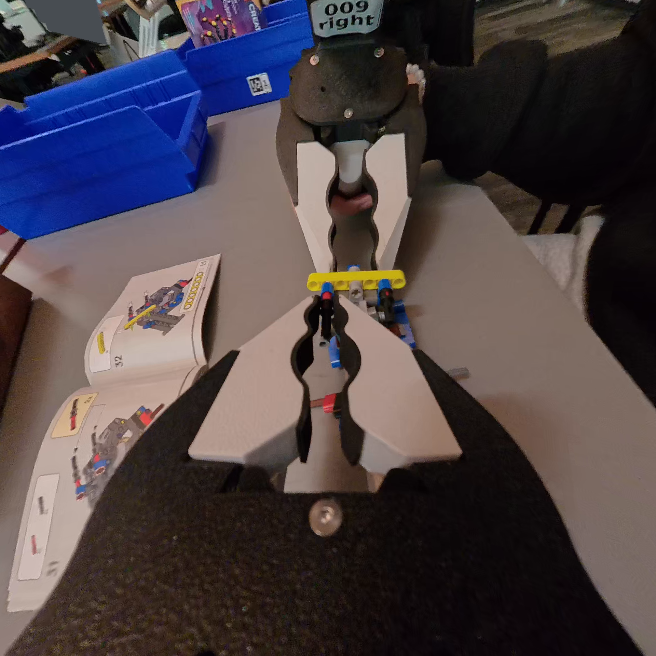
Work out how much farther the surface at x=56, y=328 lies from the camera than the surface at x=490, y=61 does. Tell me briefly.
About 2.3 inches.
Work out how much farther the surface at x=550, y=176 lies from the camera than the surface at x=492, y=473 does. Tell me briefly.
About 7.9 inches.
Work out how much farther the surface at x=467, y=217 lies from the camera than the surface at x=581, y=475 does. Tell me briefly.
About 4.3 inches.
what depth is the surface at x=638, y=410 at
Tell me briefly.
Depth: 5.8 inches.
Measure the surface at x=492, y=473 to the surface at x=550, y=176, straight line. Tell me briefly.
That's roughly 12.5 inches.
